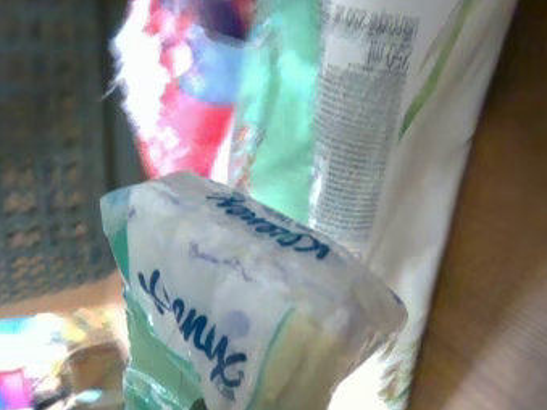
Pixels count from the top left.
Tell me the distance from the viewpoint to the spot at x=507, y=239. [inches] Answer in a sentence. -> The spot at x=507, y=239 has a depth from the camera of 6.3 in.
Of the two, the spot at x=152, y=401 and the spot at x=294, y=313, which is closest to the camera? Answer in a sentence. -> Of the spot at x=152, y=401 and the spot at x=294, y=313, the shallower in depth is the spot at x=294, y=313.
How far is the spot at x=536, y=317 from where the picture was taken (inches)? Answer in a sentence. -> The z-distance from the camera to the spot at x=536, y=317 is 6.0 in.
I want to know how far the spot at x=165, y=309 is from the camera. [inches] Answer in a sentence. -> Relative to the camera, the spot at x=165, y=309 sits at a depth of 3.7 in.
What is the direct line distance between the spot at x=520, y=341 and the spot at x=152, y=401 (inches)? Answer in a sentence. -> The real-world distance between the spot at x=520, y=341 and the spot at x=152, y=401 is approximately 4.4 in.
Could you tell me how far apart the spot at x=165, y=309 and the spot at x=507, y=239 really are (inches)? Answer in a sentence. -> Taking depth into account, the spot at x=165, y=309 and the spot at x=507, y=239 are 4.4 in apart.
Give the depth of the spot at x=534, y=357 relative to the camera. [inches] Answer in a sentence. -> The camera is separated from the spot at x=534, y=357 by 6.1 in.
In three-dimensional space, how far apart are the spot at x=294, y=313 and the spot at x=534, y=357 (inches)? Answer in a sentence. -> The vector from the spot at x=294, y=313 to the spot at x=534, y=357 has a length of 4.4 in.
